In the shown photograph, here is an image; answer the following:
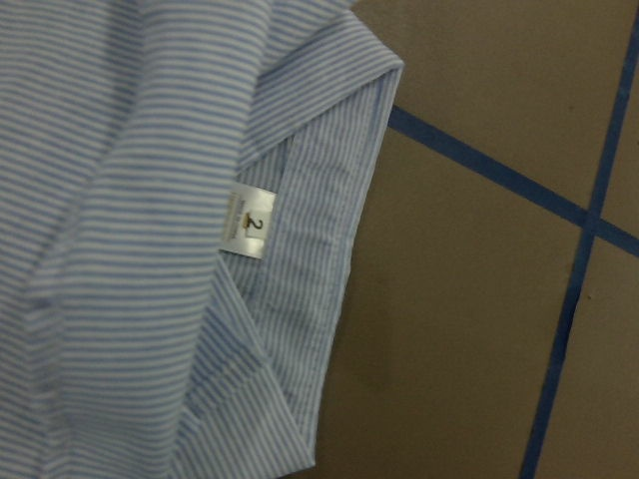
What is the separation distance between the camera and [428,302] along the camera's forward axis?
8.00 inches

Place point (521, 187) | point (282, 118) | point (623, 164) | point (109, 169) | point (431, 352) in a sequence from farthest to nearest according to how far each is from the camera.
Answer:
1. point (623, 164)
2. point (521, 187)
3. point (431, 352)
4. point (282, 118)
5. point (109, 169)

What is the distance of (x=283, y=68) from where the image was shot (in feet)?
0.557

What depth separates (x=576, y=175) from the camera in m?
0.240

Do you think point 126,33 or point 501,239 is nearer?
point 126,33

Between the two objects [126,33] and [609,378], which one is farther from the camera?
[609,378]

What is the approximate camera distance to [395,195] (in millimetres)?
198

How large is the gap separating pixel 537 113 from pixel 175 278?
0.644 ft

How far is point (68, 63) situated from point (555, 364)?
24.3cm

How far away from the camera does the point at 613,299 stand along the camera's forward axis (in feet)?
0.813

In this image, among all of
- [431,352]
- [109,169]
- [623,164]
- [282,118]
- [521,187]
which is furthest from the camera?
[623,164]

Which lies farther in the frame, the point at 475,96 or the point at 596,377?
the point at 596,377

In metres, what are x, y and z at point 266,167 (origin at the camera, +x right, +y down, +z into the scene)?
(-0.021, -0.027, 0.174)

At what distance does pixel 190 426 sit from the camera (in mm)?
152

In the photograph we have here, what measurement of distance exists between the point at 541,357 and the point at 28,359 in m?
0.216

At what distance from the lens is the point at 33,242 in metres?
0.124

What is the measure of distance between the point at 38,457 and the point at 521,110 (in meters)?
0.239

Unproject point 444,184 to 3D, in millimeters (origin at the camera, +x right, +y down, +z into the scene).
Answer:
(56, -24, 208)

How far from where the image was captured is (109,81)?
0.137m

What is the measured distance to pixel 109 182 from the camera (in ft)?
0.416

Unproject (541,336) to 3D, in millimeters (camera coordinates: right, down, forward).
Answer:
(109, 49, 228)

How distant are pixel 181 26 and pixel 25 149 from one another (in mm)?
57
